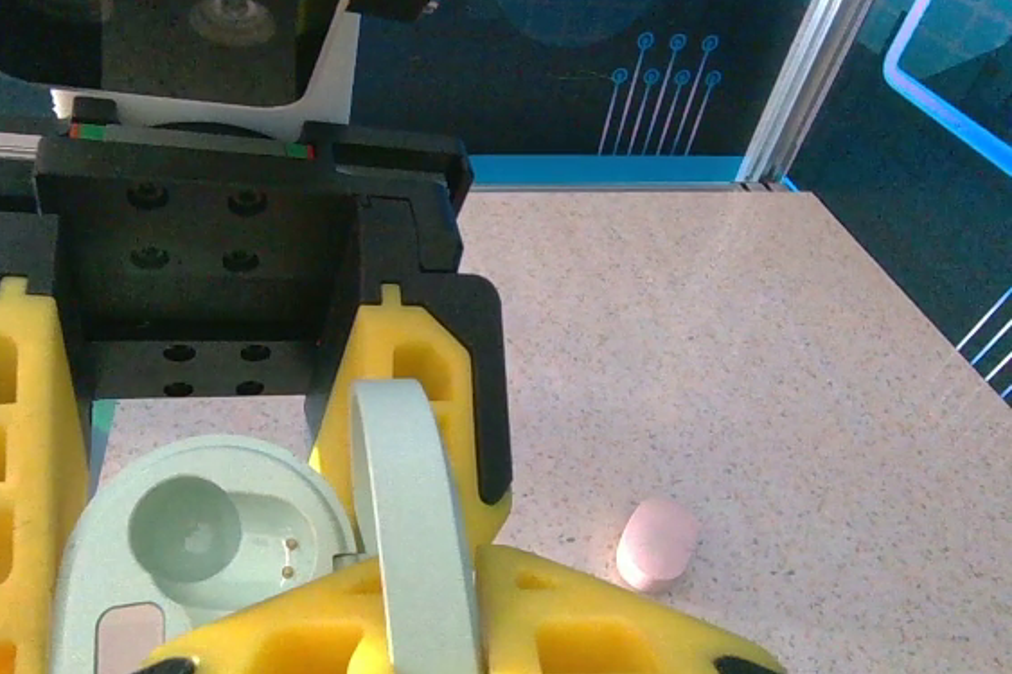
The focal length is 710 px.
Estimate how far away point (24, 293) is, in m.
0.101
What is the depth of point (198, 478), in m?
0.100
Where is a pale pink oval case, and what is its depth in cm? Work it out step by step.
Position in the image: (658, 543)
Endpoints: (624, 530), (689, 562)
Span in pixels = sqrt((689 - 624)^2 + (562 - 530)^2) = 72 px
True span ≈ 4.1 cm
Distance from the camera = focal length * true span / span in pixels = 710 * 4.1 / 72 = 40.4 cm
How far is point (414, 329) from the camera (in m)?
0.119
